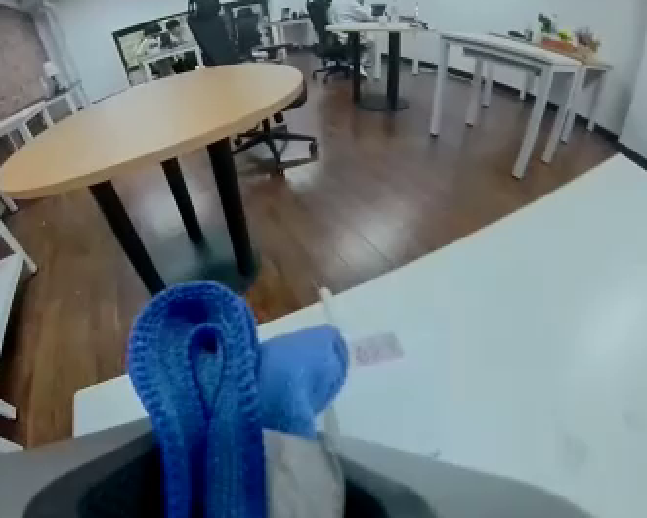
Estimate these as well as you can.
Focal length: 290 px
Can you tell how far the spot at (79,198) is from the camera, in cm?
Around 180 centimeters
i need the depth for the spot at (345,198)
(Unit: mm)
Around 1632 millimeters
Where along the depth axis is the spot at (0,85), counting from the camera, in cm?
Around 184 centimeters
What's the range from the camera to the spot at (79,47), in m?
Around 3.73 meters
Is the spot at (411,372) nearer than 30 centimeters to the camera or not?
Yes
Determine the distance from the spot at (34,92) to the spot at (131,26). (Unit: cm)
Around 253 centimeters
